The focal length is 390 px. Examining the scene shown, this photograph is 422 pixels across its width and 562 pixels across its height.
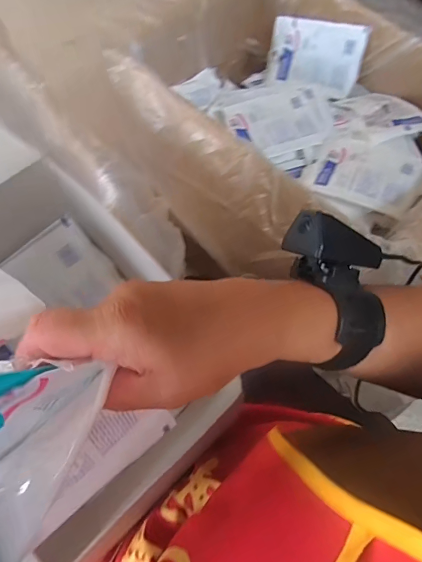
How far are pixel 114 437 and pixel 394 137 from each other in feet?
2.233

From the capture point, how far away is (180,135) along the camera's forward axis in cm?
61.0

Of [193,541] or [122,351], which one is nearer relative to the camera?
[122,351]

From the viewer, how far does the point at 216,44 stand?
0.845 m

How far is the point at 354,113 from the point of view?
76.7 centimetres

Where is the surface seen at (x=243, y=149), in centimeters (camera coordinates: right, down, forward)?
(4.8, -19.6, 58.6)

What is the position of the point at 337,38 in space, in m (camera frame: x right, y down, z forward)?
(0.257, -0.495, 0.800)

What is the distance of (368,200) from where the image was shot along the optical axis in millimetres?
667

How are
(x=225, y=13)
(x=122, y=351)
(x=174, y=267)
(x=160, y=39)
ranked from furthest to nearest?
(x=225, y=13), (x=160, y=39), (x=174, y=267), (x=122, y=351)

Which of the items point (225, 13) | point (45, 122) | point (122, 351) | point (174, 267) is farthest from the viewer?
point (225, 13)

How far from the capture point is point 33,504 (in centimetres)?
19.4

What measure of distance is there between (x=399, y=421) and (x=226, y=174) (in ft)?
1.519

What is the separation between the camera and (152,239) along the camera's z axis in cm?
52.1

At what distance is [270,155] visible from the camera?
0.738 metres

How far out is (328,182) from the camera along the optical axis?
69.1 centimetres

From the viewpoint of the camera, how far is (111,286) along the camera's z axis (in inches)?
18.96

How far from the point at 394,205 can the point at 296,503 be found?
23.11 inches

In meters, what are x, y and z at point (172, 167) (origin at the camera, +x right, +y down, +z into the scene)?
(-0.062, -0.184, 0.635)

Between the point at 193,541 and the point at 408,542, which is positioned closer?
the point at 408,542

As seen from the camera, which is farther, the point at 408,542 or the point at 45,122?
the point at 45,122

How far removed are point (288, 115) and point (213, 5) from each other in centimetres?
24.7

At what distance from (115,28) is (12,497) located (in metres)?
0.697

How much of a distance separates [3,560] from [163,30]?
0.762 meters
